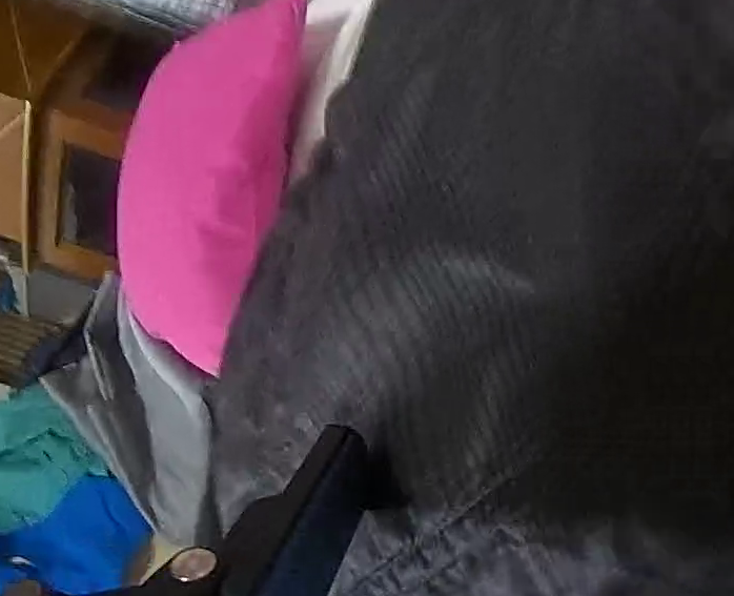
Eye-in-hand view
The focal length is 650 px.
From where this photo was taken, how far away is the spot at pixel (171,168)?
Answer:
Approx. 64.6 centimeters
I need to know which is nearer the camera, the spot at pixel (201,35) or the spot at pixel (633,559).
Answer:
The spot at pixel (633,559)
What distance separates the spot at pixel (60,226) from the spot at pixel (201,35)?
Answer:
Approx. 70.0 centimeters
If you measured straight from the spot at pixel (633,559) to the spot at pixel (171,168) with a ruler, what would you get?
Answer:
Approx. 63.9 centimeters
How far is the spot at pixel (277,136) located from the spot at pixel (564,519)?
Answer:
Approx. 55.3 centimeters
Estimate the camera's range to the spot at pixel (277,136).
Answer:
Approx. 59.7 centimeters
